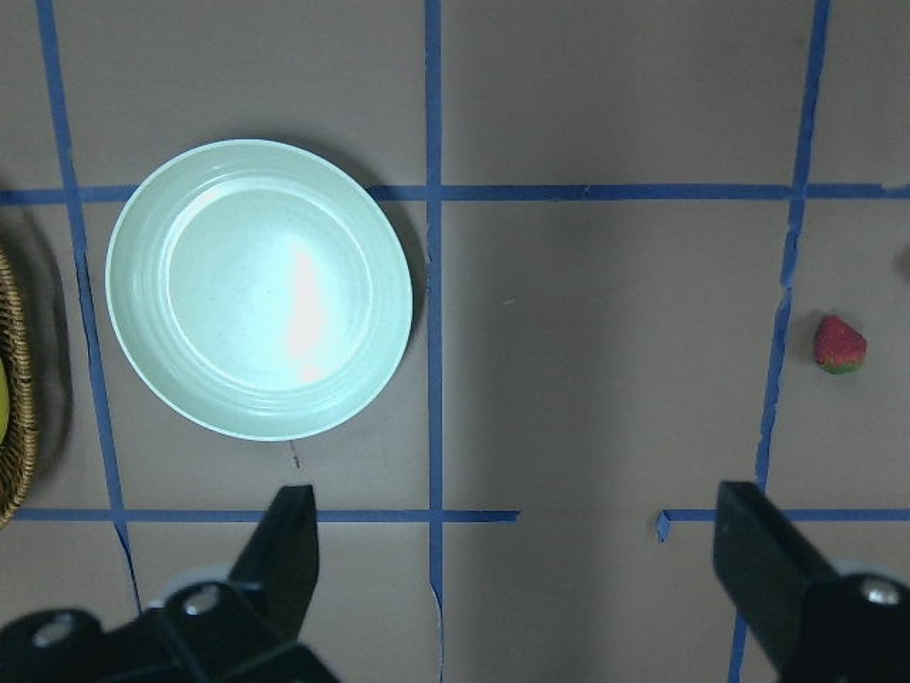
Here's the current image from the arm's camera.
### How far should I advance the hand so its fingertips are level with the plate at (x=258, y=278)? (Unit: centimetres)
29.2 centimeters

### Operator question: how far should I jog the arm left/right and up/down to center on the plate? (Unit: centimetres)
left by 15.7 centimeters, up by 1.9 centimeters

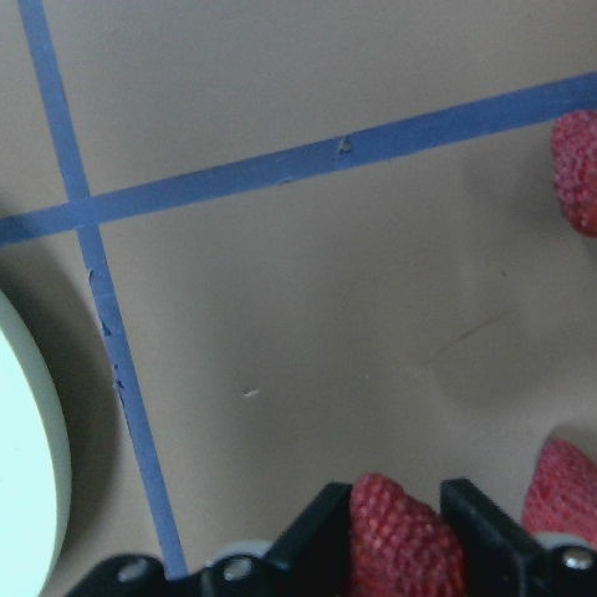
### How far should I advance the hand so its fingertips are level with the mint-green plate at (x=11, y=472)? (Unit: centimetres)
6.9 centimeters

